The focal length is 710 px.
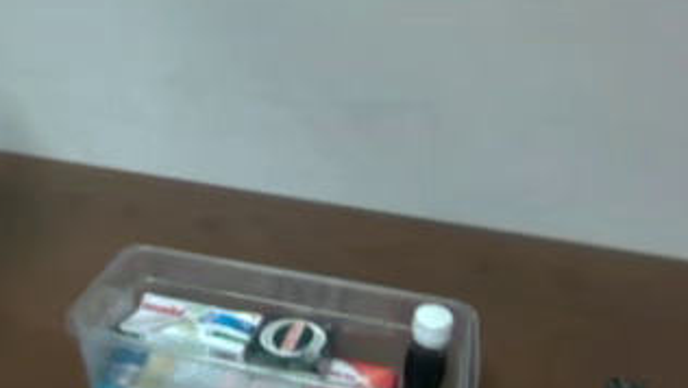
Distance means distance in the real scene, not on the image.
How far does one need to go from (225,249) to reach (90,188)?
246 mm

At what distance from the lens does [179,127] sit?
952 millimetres

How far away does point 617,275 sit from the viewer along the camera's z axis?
0.855 metres

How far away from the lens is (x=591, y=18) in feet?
2.629

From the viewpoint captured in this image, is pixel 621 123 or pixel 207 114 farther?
pixel 207 114

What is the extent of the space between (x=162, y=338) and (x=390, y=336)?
0.199 meters

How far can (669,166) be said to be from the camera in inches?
33.70

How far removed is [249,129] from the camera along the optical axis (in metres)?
0.934

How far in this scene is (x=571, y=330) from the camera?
0.755m

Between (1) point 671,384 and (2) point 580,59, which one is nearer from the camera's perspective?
(1) point 671,384

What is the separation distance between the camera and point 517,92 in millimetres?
850

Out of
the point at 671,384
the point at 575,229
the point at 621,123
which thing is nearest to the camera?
the point at 671,384

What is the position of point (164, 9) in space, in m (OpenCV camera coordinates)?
(-0.232, -0.237, 0.882)

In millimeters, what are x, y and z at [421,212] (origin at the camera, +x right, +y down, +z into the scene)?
(96, 23, 940)

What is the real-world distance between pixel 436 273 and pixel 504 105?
0.212 metres

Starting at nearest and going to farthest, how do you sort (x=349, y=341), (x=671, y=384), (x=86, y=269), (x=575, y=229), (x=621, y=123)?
(x=349, y=341)
(x=671, y=384)
(x=86, y=269)
(x=621, y=123)
(x=575, y=229)

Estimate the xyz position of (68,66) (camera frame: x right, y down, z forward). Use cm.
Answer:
(-38.6, -17.9, 94.4)

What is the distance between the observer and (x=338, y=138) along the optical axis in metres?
0.916

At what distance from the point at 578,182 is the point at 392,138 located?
221 millimetres

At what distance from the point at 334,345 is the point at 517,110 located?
0.383 metres

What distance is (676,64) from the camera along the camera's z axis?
31.77 inches

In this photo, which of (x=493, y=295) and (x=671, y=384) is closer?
(x=671, y=384)

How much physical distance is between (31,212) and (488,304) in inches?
22.33
